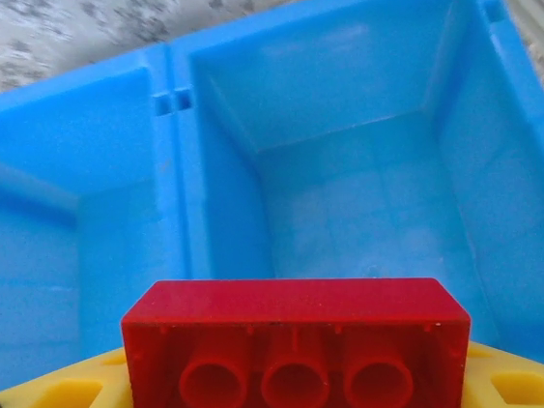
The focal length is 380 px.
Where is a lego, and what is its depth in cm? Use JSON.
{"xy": [279, 363], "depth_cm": 6.1}
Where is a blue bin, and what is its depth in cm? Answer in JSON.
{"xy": [364, 131], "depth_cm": 27.1}
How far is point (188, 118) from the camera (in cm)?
17.5
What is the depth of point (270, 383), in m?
0.065
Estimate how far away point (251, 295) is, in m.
0.070
